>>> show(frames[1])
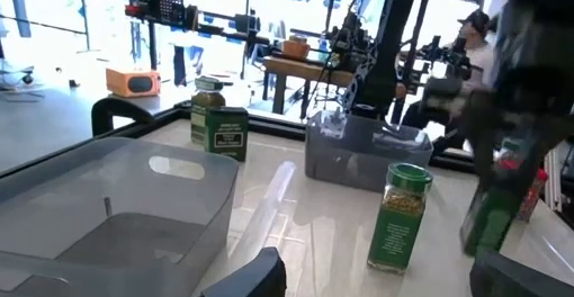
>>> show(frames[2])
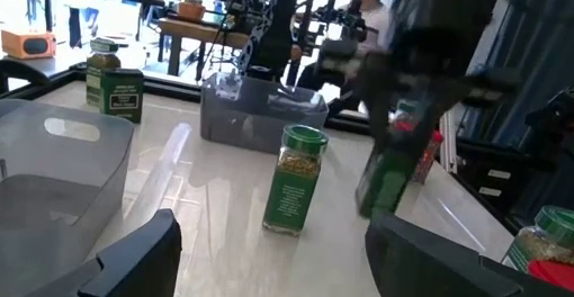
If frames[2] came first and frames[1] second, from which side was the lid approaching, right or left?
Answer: Left.
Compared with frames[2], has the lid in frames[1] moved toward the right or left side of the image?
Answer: Right.
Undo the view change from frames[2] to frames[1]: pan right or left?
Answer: Right.
